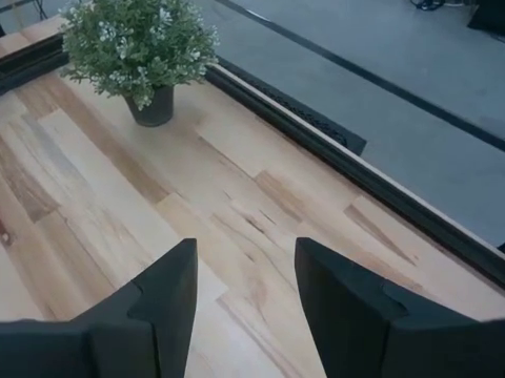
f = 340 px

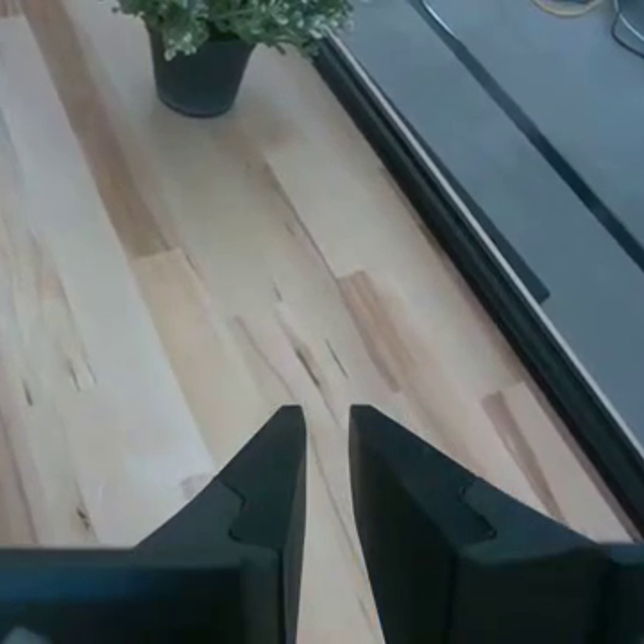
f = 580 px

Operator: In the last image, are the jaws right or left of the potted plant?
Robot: Right.
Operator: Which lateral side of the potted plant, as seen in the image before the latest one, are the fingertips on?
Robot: Right.
